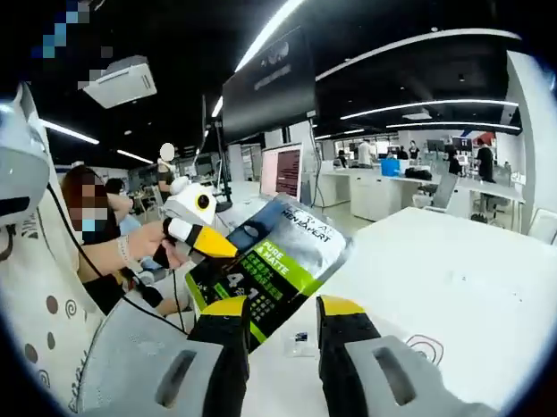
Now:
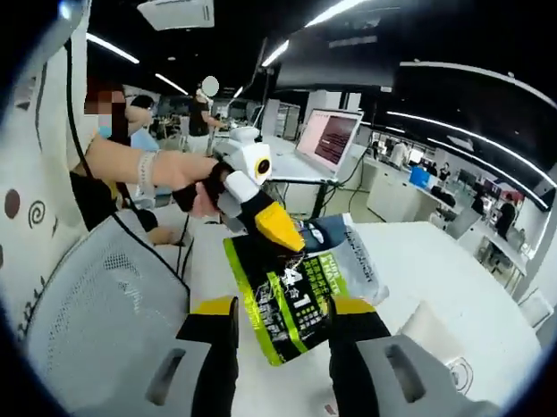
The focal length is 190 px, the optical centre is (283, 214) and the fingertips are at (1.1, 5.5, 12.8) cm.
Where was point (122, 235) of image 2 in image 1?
[135, 311]
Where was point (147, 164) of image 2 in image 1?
[124, 247]
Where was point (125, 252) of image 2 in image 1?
[141, 325]
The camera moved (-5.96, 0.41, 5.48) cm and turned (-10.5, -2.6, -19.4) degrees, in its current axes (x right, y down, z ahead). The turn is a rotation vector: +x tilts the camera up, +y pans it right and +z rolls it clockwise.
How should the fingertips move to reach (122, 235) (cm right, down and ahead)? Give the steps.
In image 1: (135, 311)
Lens distortion: too large to triangulate
Depth ≈ 16.8 cm
Right of the camera ≈ -19.5 cm
Down from the camera ≈ 2.6 cm
From the fingertips = (right, down, depth) − fingertips = (-19.5, 2.6, 16.8) − (1.1, 5.5, 12.8) = (-20.6, -2.9, 4.0) cm
If I closed now, would that point be between the fingertips? no
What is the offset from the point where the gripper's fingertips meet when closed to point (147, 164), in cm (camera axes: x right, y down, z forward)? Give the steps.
In image 1: (124, 247)
Lens distortion: too large to triangulate
Depth ≈ 20.0 cm
Right of the camera ≈ -18.3 cm
Down from the camera ≈ -6.6 cm
From the fingertips = (right, down, depth) − fingertips = (-18.3, -6.6, 20.0) − (1.1, 5.5, 12.8) = (-19.4, -12.1, 7.2) cm
If I closed now, would that point be between the fingertips? no
